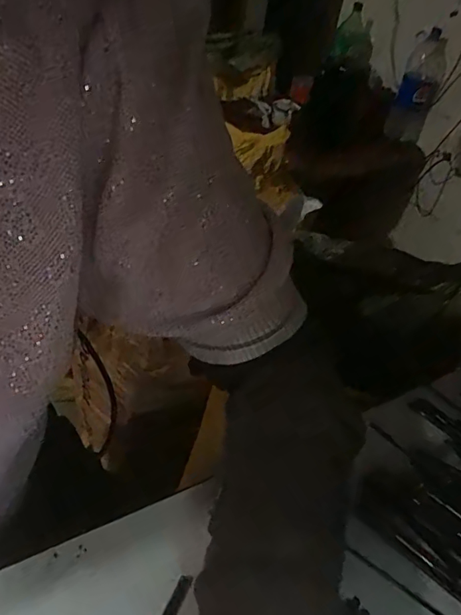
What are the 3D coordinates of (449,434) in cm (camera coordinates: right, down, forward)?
(15.9, 9.2, 35.5)

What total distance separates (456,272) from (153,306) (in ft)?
1.698

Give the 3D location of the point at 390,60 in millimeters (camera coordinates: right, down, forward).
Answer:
(448, -689, 1362)

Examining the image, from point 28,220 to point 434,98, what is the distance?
1414 mm

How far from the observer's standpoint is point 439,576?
271mm

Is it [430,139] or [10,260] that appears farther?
[430,139]

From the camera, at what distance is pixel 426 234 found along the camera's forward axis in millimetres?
1493

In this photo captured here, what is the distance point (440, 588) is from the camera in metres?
0.266

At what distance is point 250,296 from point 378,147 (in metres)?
1.344

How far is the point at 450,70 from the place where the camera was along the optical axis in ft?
4.152

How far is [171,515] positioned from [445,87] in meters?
1.372

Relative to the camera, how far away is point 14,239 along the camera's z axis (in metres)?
0.184

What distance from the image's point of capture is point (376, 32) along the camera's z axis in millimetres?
1364

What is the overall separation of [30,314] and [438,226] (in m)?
1.437

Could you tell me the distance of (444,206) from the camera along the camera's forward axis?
54.24 inches

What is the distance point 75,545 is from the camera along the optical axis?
260mm

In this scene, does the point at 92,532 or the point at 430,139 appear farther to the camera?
the point at 430,139

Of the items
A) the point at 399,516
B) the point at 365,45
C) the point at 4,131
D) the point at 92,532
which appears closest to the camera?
the point at 4,131

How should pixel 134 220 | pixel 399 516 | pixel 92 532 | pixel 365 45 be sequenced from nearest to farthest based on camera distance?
pixel 134 220 → pixel 92 532 → pixel 399 516 → pixel 365 45

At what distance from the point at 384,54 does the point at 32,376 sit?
1471 millimetres

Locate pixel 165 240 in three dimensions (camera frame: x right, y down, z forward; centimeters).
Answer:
(-2.8, -2.9, 21.1)

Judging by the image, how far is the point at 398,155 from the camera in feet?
4.622

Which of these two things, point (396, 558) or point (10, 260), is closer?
point (10, 260)
